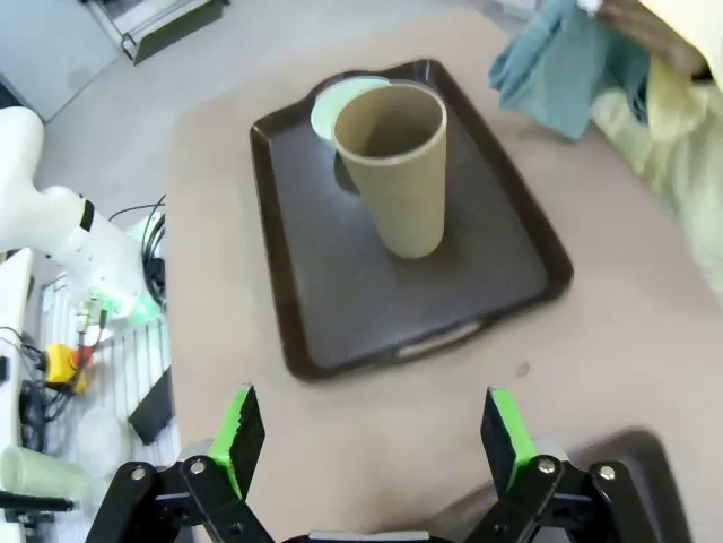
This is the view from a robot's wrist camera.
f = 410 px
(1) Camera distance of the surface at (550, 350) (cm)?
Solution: approx. 34.7 centimeters
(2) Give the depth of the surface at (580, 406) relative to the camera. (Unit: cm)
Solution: approx. 31.9 centimeters
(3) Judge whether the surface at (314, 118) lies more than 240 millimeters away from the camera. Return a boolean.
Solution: true
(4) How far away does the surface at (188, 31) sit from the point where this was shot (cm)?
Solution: approx. 273.0 centimeters
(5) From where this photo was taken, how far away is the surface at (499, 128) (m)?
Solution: approx. 0.467 meters
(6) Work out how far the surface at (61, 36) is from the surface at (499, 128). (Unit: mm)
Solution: approx. 3966 millimeters
